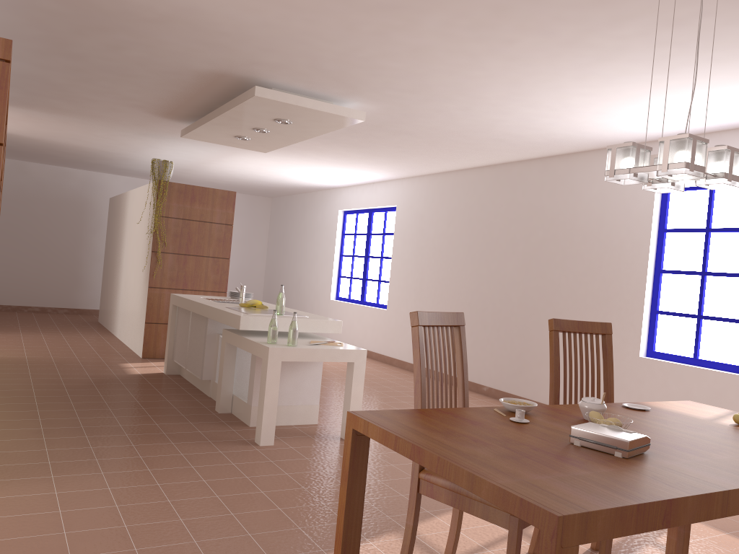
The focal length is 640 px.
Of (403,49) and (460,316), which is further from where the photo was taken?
(403,49)

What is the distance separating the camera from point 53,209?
1085 centimetres

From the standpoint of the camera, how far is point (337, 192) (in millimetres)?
10288

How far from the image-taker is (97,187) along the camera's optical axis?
1116 cm

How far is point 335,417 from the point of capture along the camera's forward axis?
5175 mm

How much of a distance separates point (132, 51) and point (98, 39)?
0.23 metres

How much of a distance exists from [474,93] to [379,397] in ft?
10.0

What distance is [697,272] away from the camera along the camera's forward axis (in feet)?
16.4

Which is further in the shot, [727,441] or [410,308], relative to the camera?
[410,308]

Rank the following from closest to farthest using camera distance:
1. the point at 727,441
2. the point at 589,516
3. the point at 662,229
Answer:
the point at 589,516 < the point at 727,441 < the point at 662,229

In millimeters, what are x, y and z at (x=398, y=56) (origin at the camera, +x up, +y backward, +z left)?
(1323, -3841, -175)

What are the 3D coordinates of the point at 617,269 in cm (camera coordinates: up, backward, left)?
(7, -553, -214)

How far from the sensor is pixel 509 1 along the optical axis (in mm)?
2952

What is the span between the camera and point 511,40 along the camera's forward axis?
11.2ft

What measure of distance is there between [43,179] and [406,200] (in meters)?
6.41

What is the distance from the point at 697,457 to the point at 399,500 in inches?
72.2

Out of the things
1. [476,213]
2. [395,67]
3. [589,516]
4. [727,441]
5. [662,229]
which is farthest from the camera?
[476,213]

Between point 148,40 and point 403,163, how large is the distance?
12.8 ft

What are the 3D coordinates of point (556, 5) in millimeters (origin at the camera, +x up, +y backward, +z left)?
(1253, -2951, -863)

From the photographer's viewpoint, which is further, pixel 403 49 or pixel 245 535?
pixel 403 49

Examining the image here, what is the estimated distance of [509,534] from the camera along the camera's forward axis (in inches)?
81.5

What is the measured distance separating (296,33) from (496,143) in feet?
9.23

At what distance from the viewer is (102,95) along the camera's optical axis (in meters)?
5.52
